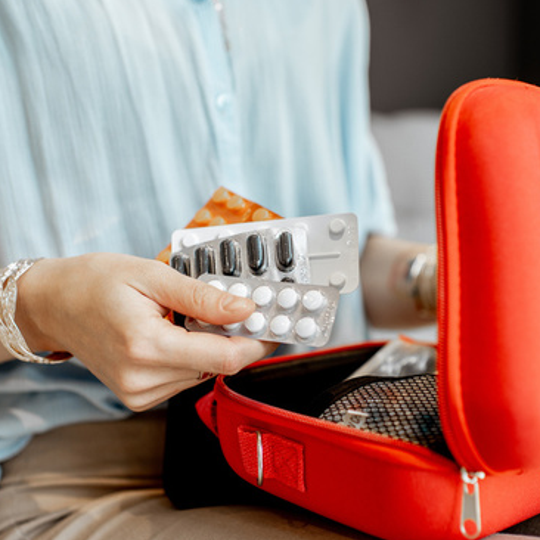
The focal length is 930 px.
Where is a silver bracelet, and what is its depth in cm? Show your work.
Location: (8, 315)
Edge pixels: (2, 270), (30, 362)
Apparent span = sqrt((30 - 2)^2 + (362 - 270)^2) = 96 px
Actual span: about 5.7 cm
Depth = focal length * actual span / apparent span = 930 * 5.7 / 96 = 55.2 cm
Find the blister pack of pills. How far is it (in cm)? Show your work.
Location: (275, 251)
Edge pixels: (171, 250), (357, 251)
Apparent span = sqrt((357 - 171)^2 + (251 - 250)^2) = 186 px
Actual span: about 10.6 cm
Depth = focal length * actual span / apparent span = 930 * 10.6 / 186 = 53.0 cm
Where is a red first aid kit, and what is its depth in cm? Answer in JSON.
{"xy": [508, 337], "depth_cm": 43.9}
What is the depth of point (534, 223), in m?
0.451
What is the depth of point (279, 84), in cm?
74.8
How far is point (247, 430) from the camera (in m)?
0.527
